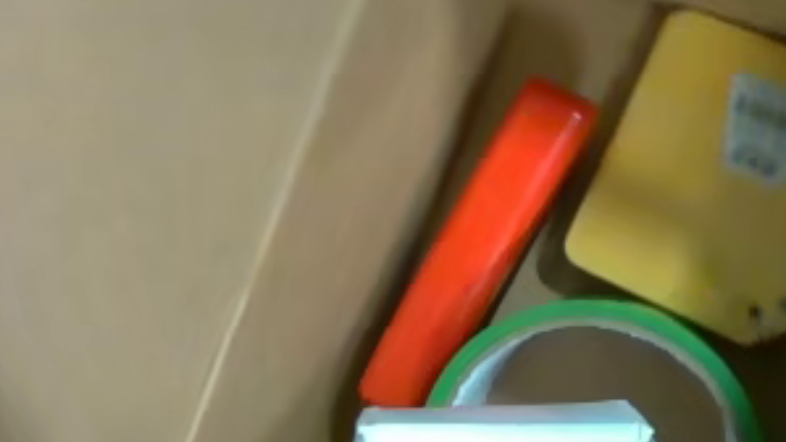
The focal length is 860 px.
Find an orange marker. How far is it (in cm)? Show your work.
Pixel: (542, 135)
Opposite edges: (442, 231), (510, 271)
Size in the image = √((510 - 442)² + (271 - 231)²) = 79 px
Physical size ≈ 2.2 cm
Distance from the camera = focal length · physical size / size in the image = 860 · 2.2 / 79 = 23.9 cm
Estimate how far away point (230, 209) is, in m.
0.180
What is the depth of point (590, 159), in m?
0.256
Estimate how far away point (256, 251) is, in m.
0.179
